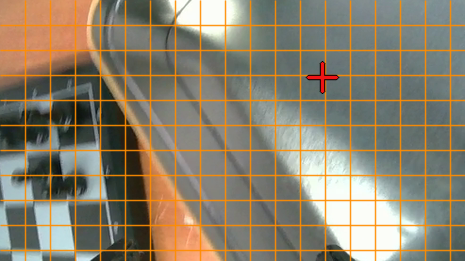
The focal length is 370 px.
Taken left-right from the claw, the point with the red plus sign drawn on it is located 3.9cm right.
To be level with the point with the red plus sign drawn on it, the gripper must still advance 8.3cm.
